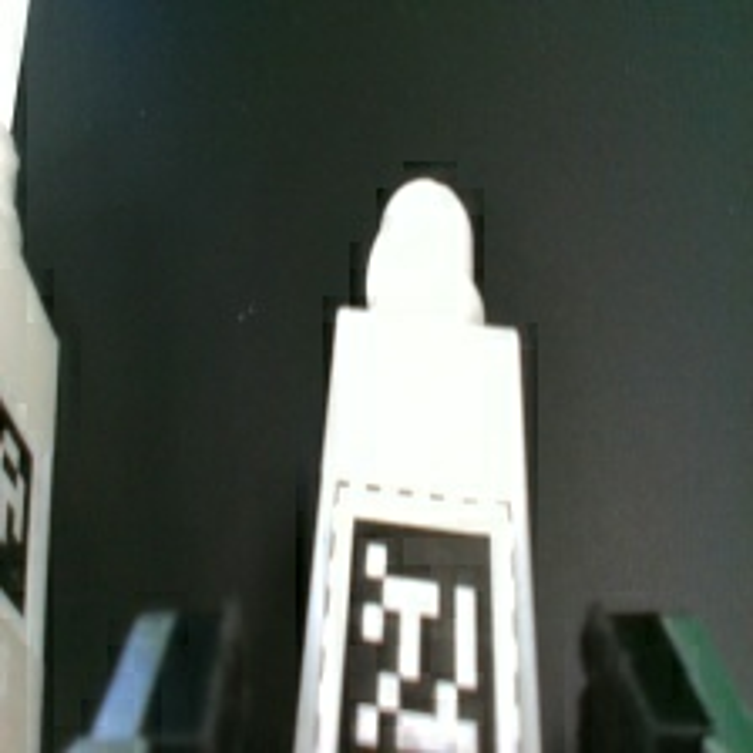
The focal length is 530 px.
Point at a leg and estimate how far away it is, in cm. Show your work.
Pixel: (421, 438)
Edge pixels: (324, 465), (526, 465)
Size in pixels = 526 - 324 = 202 px
Real size: about 3.0 cm
Depth = focal length * real size / size in pixels = 530 * 3.0 / 202 = 7.9 cm
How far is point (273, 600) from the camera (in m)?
0.10
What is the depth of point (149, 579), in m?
0.10
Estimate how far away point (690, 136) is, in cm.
15.3
